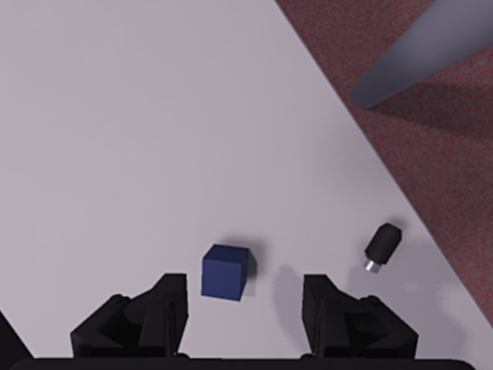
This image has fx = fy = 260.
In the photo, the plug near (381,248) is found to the right of the gripper.
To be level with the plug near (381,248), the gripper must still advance 114 mm.
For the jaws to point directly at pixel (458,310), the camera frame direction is down.
